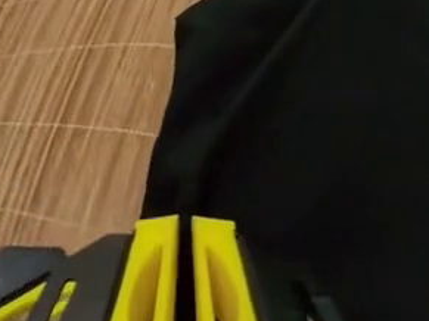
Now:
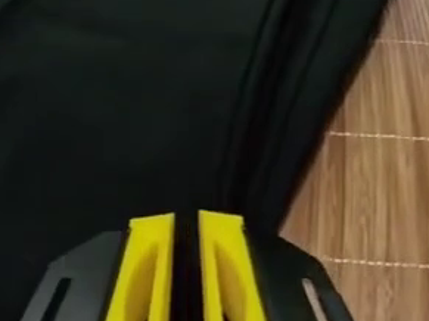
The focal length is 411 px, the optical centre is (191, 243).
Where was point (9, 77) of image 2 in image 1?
[368, 104]
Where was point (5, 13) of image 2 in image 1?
[328, 11]
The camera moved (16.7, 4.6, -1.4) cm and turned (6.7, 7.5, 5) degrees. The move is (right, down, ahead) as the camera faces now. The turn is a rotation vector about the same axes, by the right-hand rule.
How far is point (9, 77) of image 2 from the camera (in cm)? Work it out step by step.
Same point in image 1: (368, 104)
Lens distortion: too large to triangulate
Depth by eye ~ 22.3 cm
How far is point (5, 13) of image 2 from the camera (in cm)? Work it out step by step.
Same point in image 1: (328, 11)
Lens distortion: too large to triangulate
Depth by eye ~ 24.2 cm
